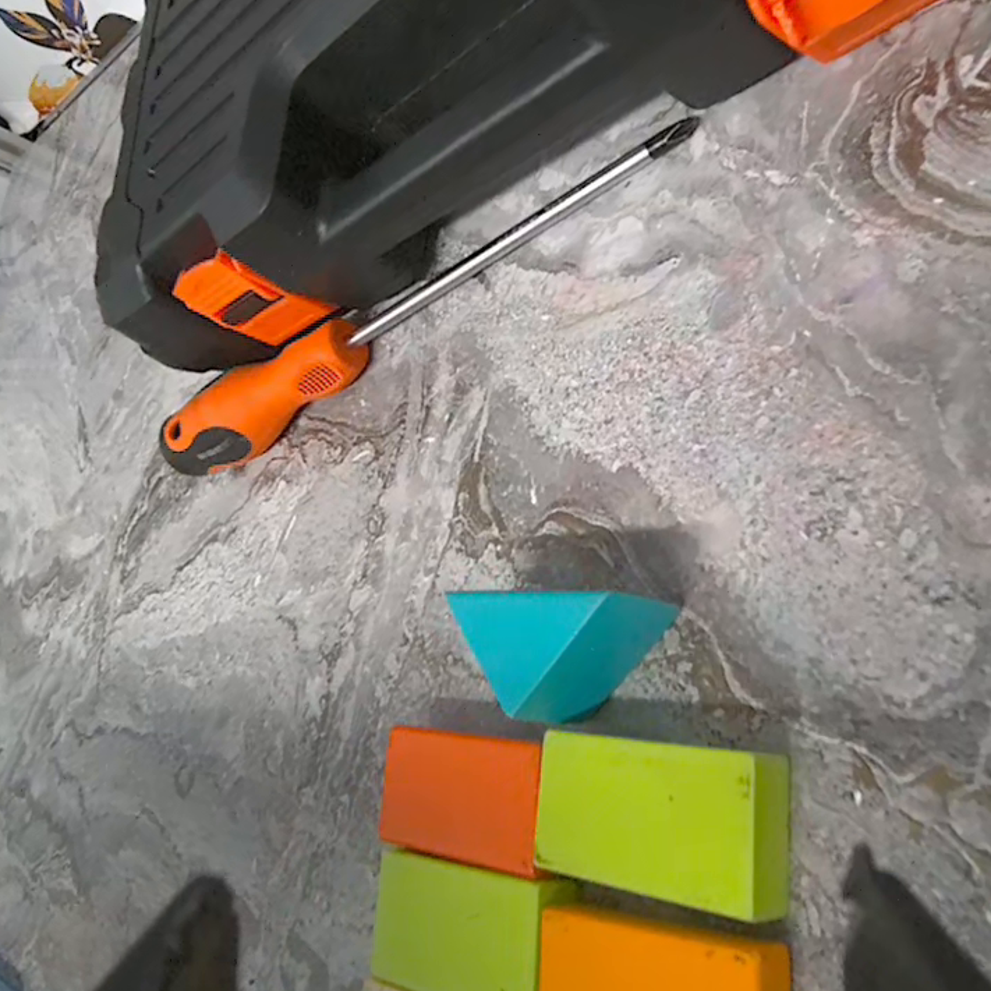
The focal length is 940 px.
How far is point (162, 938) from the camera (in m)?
0.083
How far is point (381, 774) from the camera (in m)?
0.294
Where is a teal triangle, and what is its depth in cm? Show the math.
Pixel: (558, 650)
Edge pixels: (563, 591), (563, 724)
Apparent span = 724 - 591 = 133 px
Real span ≈ 3.4 cm
Distance from the camera = focal length · real span / apparent span = 940 · 3.4 / 133 = 24.0 cm
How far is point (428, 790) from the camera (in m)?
0.257
